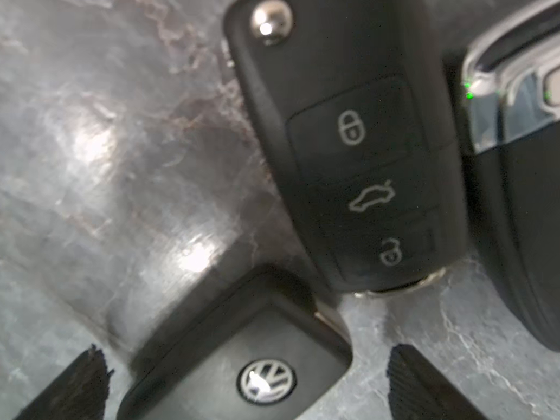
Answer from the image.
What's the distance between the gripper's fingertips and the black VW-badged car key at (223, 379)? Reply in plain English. The separation between the fingertips and the black VW-badged car key at (223, 379) measures 15 millimetres.
